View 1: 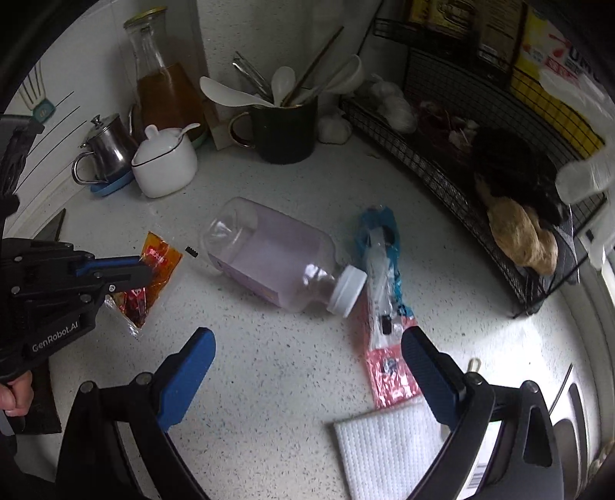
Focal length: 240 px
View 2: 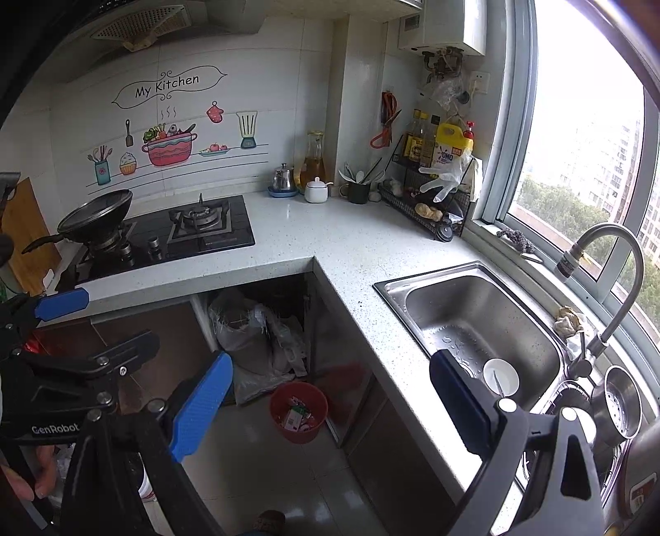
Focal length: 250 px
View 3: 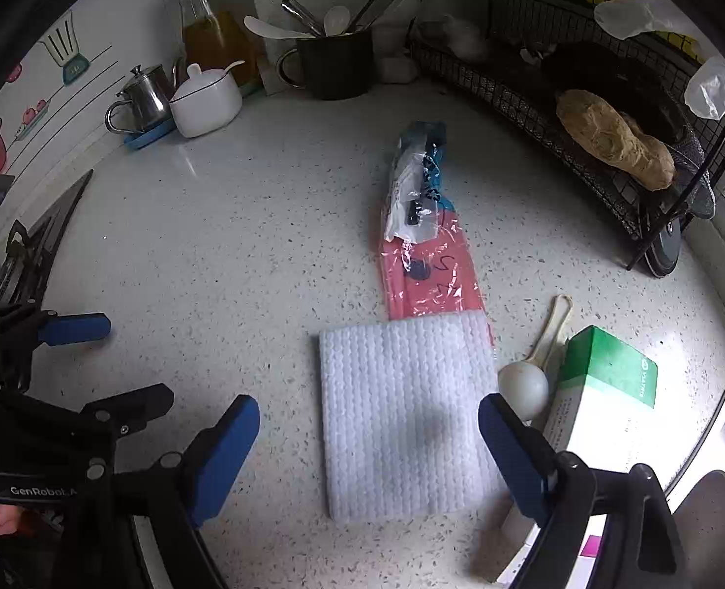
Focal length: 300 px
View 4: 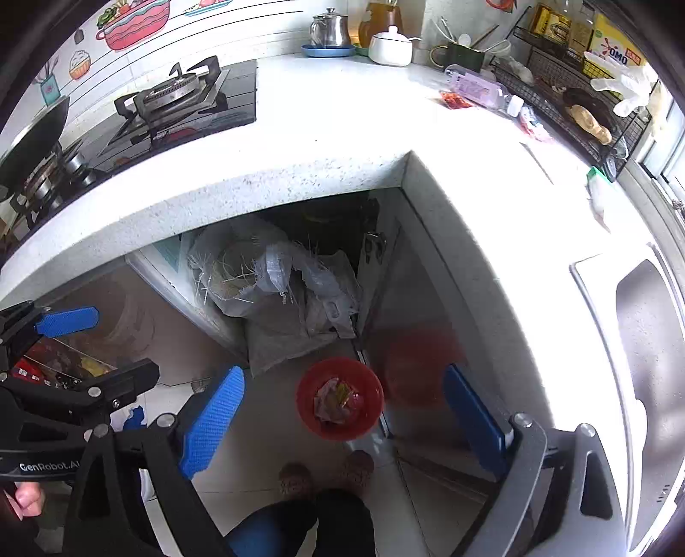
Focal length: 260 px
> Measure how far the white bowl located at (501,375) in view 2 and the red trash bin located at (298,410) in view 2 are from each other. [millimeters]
About 771 mm.
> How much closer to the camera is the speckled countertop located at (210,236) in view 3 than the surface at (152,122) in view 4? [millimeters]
37 mm.
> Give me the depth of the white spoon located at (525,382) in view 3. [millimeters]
About 121 mm.
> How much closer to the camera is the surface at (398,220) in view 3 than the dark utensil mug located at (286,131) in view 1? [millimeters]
83 mm.
